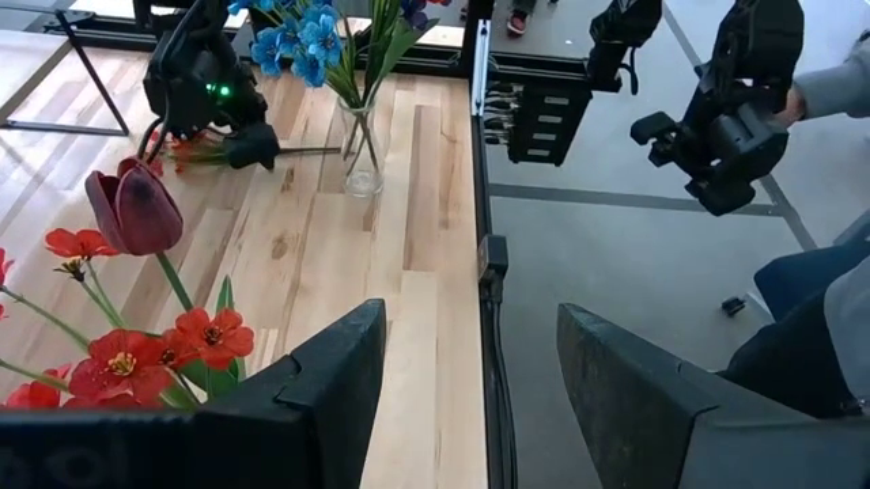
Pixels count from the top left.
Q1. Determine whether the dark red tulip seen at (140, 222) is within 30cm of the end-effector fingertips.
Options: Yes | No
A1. Yes

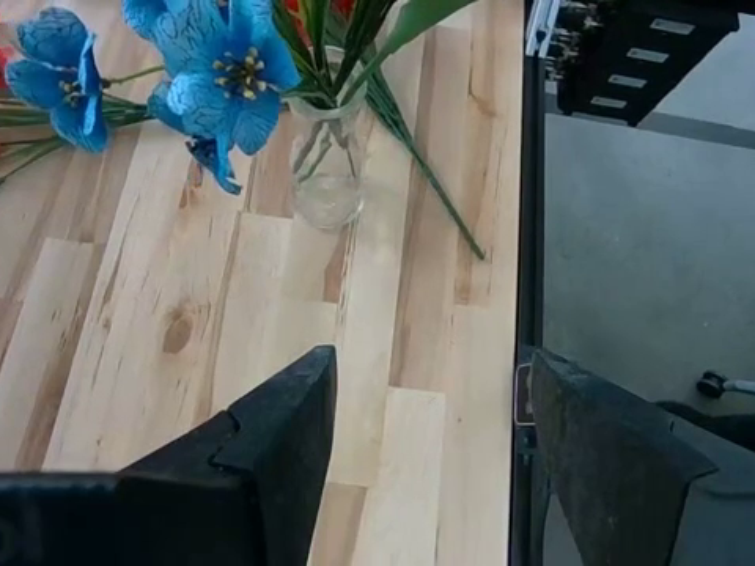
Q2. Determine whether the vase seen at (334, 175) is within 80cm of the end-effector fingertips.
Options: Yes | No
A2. Yes

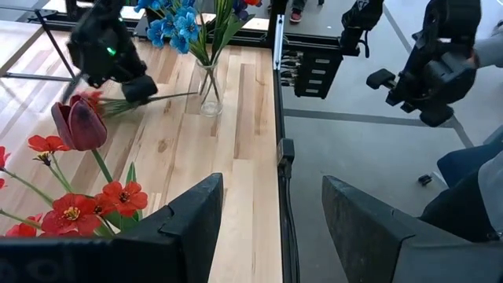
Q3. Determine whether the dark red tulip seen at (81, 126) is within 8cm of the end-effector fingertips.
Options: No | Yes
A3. No

